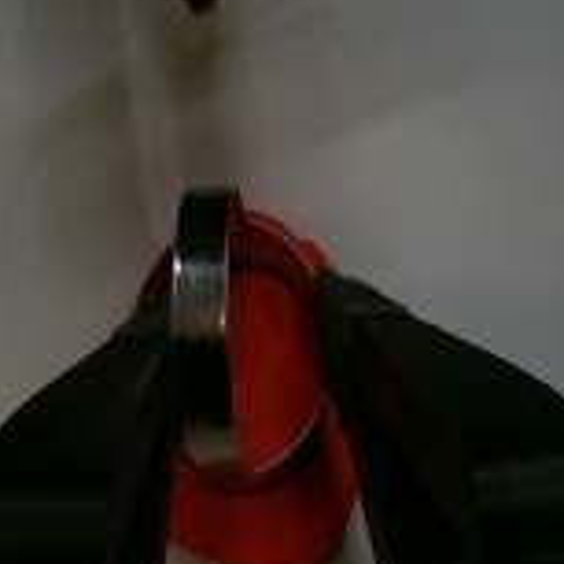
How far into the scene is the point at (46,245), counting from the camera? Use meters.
approximately 0.207 m
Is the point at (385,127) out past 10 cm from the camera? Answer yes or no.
yes
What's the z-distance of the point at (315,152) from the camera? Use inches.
approximately 8.0 in
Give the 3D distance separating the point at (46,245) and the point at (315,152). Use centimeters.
approximately 10.2 cm
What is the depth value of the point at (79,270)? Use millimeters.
approximately 203 mm
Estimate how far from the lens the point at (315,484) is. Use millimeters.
approximately 154 mm
